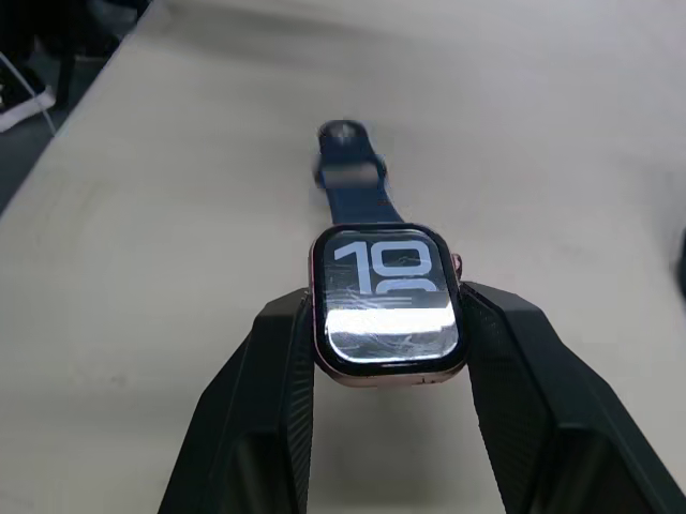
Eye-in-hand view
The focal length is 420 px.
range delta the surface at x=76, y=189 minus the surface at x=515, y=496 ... 3.2 inches
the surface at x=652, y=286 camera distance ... 6.6 inches
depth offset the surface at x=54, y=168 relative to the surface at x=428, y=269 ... 2.2 inches
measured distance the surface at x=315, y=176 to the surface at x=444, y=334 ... 4.0 inches
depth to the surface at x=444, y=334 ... 3.5 inches
